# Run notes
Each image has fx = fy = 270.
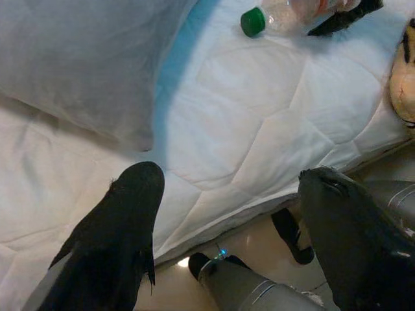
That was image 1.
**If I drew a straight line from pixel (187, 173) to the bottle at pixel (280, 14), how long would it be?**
Pixel (187, 173) and the bottle at pixel (280, 14) sit about 24.3 centimeters from each other.

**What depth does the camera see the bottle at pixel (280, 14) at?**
The picture puts the bottle at pixel (280, 14) at a depth of 34.3 centimeters.

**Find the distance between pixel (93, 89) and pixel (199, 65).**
The distance from pixel (93, 89) to pixel (199, 65) is 15.3 centimeters.

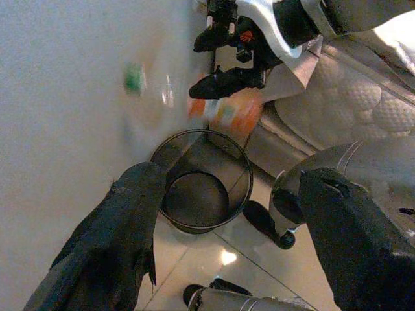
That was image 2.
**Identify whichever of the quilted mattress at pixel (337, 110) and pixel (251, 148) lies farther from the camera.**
Comparing pixel (251, 148) and the quilted mattress at pixel (337, 110), the more distant object is pixel (251, 148).

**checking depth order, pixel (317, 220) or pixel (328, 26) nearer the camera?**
Between pixel (317, 220) and pixel (328, 26), the one closer to the camera is pixel (317, 220).

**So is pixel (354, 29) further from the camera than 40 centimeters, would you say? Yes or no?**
no

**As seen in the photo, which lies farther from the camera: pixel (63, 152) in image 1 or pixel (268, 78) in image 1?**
Between pixel (63, 152) in image 1 and pixel (268, 78) in image 1, the object deeper in the scene is pixel (268, 78) in image 1.

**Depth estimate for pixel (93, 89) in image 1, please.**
From the lens, pixel (93, 89) in image 1 is about 19.1 centimeters away.

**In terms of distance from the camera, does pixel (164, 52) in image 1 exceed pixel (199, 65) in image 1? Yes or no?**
no

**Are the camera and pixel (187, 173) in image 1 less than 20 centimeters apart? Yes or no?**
no

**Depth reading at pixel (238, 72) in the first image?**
The camera's distance to pixel (238, 72) in the first image comes out to 31.5 centimeters.

